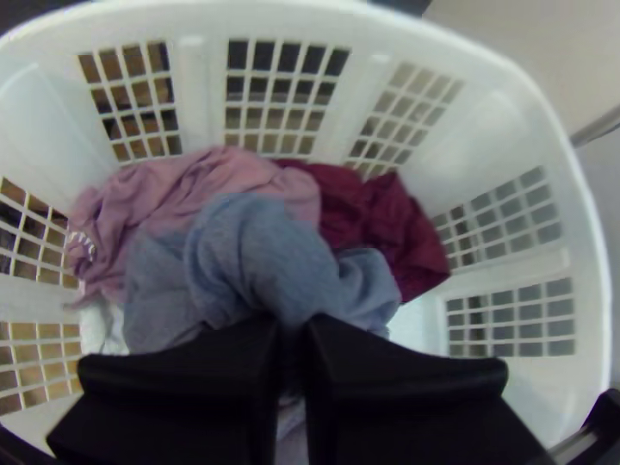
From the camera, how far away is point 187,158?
29.7cm

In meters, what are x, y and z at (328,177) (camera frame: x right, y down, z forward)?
(0.022, -0.065, 0.349)

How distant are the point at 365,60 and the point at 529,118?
0.641 ft

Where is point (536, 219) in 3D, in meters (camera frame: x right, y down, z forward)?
(0.246, -0.016, 0.254)

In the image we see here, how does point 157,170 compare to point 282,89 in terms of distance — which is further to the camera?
point 157,170

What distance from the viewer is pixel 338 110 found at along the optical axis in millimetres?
284

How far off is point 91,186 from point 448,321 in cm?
47.9

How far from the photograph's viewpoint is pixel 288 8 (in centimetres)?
16.9

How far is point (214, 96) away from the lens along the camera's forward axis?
244mm

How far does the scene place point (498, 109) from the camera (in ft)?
0.861

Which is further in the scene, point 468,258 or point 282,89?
point 468,258

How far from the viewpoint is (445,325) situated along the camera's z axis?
367 mm

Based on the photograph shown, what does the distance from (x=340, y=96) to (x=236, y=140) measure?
0.122 metres

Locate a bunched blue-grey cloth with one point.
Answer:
(260,251)

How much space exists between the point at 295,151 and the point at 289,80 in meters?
0.108

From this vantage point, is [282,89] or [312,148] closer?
[282,89]

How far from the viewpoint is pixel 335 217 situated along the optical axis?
1.147 ft

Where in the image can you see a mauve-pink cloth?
(182, 184)

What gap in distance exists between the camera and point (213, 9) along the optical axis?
6.21 inches
